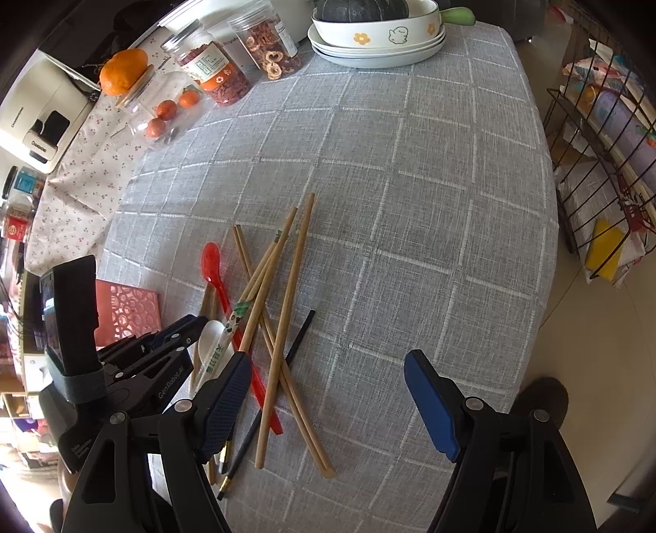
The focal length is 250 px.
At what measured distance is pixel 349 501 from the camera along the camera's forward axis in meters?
0.16

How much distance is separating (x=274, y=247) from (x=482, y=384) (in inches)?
7.49

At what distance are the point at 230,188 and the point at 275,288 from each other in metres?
0.12

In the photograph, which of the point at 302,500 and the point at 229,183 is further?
the point at 229,183

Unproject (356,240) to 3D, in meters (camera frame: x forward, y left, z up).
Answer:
(0.192, -0.021, 0.037)

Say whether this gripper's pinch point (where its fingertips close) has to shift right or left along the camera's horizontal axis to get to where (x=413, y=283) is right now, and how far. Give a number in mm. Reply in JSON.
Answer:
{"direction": "right", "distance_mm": 59}

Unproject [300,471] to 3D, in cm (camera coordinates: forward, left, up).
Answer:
(17.8, 2.6, -16.0)

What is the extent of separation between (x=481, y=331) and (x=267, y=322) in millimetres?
162

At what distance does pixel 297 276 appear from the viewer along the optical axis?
0.19 m

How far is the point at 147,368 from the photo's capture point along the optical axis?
124mm

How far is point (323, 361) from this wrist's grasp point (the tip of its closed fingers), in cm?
6.0

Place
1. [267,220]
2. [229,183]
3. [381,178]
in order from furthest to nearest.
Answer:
[229,183] > [267,220] > [381,178]

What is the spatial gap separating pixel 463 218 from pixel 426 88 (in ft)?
0.52

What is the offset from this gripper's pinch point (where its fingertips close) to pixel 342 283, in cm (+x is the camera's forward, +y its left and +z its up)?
(6.1, -0.8, 4.0)

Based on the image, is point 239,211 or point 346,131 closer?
point 346,131

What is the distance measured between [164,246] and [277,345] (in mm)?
203

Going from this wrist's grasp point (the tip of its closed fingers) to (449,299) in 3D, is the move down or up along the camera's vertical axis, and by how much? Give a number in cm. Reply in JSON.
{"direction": "up", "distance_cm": 2.9}

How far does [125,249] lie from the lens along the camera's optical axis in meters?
0.29

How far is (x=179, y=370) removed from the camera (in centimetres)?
13.3

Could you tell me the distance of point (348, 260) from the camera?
7.53 inches

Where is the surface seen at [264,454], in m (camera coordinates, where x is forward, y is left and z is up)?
(0.174, 0.054, -0.139)

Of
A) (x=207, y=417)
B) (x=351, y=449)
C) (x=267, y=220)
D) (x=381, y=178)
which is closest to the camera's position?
(x=207, y=417)

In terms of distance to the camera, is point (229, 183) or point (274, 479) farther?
point (229, 183)

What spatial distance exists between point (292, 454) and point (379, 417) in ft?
0.28

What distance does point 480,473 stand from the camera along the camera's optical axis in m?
0.04

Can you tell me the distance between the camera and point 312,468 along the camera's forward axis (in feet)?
0.58

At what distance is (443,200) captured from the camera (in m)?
0.17
